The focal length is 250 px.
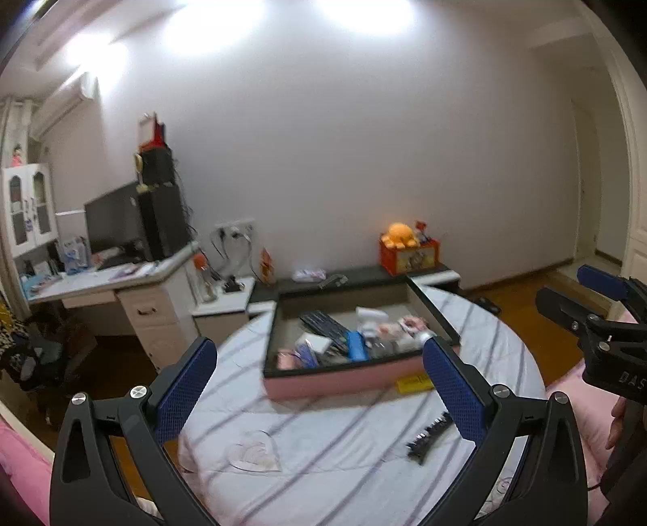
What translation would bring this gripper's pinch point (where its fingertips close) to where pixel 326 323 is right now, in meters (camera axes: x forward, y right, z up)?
(0.307, 0.018, -0.068)

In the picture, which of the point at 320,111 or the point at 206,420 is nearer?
the point at 206,420

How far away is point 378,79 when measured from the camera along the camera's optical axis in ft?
3.807

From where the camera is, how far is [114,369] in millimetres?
1260

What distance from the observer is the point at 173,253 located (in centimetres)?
110.8

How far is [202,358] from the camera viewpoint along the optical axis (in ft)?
0.302

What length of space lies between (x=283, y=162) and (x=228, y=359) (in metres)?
1.164

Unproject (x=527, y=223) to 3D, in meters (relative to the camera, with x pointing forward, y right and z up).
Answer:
(1.571, 1.824, 0.372)

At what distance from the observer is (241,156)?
1254 millimetres

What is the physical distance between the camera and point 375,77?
1155mm

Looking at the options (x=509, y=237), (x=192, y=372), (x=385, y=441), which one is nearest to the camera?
(x=192, y=372)

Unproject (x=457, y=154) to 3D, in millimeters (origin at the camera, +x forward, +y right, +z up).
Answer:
(1354, 938, 748)

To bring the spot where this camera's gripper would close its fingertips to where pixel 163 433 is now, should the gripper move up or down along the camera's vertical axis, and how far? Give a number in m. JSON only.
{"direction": "down", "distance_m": 0.020}

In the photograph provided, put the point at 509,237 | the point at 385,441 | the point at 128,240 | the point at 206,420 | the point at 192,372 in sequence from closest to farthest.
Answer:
the point at 192,372, the point at 385,441, the point at 206,420, the point at 128,240, the point at 509,237

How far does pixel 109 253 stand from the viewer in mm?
1259

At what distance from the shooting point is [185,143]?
1181mm

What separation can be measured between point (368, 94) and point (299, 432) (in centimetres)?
156.6

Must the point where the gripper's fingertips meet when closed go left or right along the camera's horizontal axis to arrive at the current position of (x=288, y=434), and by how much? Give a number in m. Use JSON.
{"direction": "left", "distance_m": 0.034}

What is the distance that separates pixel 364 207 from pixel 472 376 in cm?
142.3

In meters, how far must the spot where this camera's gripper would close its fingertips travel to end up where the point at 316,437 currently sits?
0.201

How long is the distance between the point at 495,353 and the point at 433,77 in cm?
170.2

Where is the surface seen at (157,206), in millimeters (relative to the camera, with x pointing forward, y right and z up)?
(992, -766, 286)

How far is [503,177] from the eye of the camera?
4.688 ft

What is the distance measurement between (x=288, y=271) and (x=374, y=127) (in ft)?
3.310

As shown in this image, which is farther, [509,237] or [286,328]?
[509,237]

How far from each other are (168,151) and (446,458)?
1.542 metres

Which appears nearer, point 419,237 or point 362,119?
point 362,119
